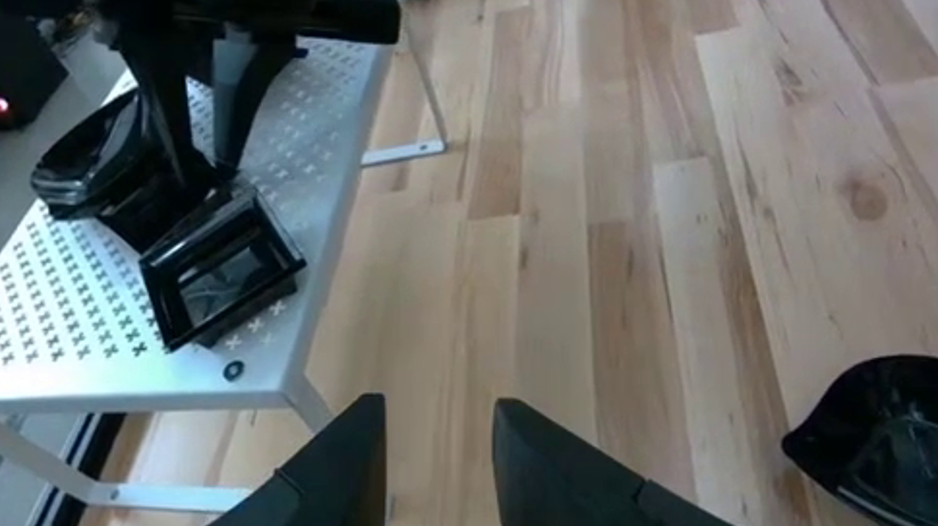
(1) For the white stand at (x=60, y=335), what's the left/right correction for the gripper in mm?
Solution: left: 169
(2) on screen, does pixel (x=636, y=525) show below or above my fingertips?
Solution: Below.
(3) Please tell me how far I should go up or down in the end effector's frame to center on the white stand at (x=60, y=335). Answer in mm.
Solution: down: 53
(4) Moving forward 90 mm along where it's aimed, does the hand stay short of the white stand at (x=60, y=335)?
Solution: Yes.
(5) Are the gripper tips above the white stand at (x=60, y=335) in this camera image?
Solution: No.
